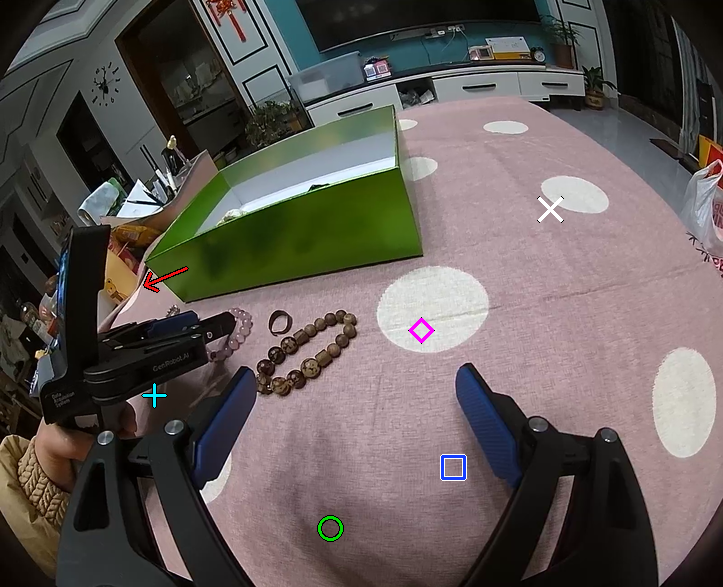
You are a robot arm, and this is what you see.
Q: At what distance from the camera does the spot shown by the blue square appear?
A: approx. 10.9 cm
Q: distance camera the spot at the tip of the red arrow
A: approx. 38.1 cm
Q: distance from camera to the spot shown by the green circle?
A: approx. 10.4 cm
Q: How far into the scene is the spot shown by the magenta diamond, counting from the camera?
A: approx. 16.5 cm
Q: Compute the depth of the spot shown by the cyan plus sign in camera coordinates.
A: approx. 20.3 cm
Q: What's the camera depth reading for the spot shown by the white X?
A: approx. 19.1 cm
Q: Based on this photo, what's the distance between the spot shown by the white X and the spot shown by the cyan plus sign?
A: approx. 40.0 cm
